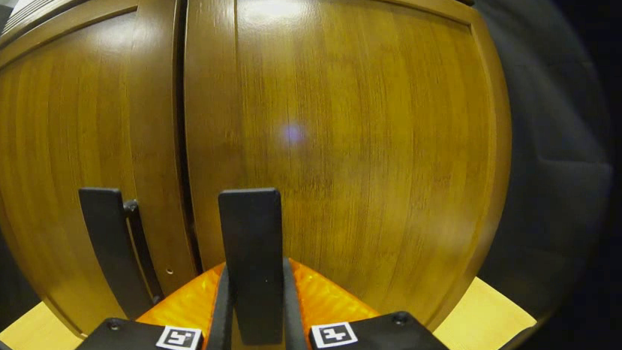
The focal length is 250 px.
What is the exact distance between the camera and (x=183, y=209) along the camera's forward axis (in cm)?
13.8

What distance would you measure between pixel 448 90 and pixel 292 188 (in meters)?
0.15

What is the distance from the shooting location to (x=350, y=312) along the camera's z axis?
0.283 feet

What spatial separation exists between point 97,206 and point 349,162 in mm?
154

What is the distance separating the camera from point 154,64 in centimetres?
11.3

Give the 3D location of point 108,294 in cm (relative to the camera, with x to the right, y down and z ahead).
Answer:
(-18.0, 13.9, 14.3)

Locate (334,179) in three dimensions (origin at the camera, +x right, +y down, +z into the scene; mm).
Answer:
(15, 3, 153)

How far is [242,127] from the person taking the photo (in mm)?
136

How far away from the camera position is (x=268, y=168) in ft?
0.48

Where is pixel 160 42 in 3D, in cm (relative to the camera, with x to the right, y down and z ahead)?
(-9.1, -9.7, 11.0)

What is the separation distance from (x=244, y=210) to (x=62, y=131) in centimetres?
16.4

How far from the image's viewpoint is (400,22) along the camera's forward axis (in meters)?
0.14

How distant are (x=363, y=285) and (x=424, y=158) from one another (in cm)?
12.1

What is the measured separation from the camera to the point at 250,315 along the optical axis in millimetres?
122

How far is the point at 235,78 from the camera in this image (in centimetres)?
12.9

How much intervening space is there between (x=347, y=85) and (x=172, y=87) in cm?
11.0

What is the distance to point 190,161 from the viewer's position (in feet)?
0.44

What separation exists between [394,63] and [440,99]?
0.154 ft

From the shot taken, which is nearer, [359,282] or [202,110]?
[202,110]

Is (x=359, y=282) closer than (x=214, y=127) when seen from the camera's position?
No

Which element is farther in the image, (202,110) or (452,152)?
(452,152)
